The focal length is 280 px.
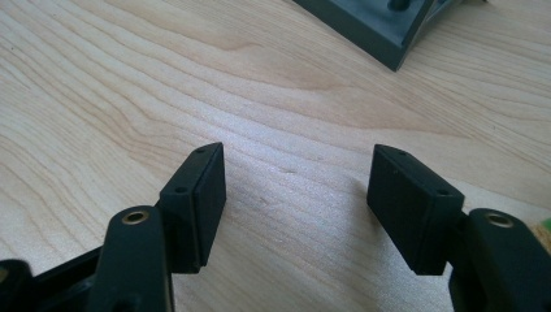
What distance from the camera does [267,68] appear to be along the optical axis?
0.461 feet

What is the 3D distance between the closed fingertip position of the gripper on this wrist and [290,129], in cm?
2.1

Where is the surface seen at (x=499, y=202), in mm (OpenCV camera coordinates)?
(86, 18, 107)

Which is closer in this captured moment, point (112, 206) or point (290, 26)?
point (112, 206)

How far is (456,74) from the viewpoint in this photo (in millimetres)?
140

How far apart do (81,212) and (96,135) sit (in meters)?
0.03

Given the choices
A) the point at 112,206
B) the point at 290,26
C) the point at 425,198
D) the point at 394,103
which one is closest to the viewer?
the point at 425,198

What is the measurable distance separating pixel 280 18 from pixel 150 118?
0.09m

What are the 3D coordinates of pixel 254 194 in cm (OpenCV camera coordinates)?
(-0.8, 1.5, 10.8)

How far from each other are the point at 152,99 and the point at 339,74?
0.09 m

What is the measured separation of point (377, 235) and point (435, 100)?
73mm

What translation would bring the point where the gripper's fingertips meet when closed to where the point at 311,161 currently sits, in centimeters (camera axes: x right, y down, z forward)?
(0.6, -0.4, 0.2)

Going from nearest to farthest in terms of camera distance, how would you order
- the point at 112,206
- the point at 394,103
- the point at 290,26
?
the point at 112,206 < the point at 394,103 < the point at 290,26

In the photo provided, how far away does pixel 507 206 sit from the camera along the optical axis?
106mm

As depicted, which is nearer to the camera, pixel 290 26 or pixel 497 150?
pixel 497 150

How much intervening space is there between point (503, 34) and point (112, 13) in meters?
0.22

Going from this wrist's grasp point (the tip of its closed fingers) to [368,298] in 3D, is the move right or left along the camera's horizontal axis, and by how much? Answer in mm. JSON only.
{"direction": "right", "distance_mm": 21}

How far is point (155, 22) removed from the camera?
158 mm

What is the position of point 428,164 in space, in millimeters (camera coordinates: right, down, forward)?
(62, 4, 115)

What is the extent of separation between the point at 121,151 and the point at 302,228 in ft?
0.26

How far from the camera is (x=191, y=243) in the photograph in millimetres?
67

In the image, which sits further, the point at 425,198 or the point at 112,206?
the point at 112,206

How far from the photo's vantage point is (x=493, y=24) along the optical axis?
160mm

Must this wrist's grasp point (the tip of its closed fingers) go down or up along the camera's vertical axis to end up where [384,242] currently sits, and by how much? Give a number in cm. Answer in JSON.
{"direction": "down", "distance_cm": 2.4}

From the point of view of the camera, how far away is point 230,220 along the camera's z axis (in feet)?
0.34

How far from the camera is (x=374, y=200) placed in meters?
0.10

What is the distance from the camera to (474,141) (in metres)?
0.12
